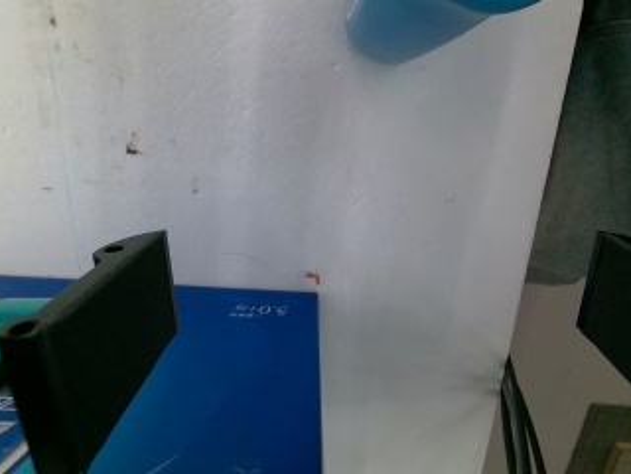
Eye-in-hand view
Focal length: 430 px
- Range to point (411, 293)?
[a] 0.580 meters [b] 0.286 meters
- [b] 0.286 meters
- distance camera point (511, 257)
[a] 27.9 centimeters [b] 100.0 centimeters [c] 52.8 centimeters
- [a] 27.9 centimeters
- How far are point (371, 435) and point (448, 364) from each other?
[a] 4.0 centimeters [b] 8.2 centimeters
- [b] 8.2 centimeters
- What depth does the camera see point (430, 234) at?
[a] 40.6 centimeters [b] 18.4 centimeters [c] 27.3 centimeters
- [c] 27.3 centimeters
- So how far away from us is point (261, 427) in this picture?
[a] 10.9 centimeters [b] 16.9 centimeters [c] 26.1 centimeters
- [b] 16.9 centimeters
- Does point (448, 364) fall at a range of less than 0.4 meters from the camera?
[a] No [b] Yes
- [b] Yes
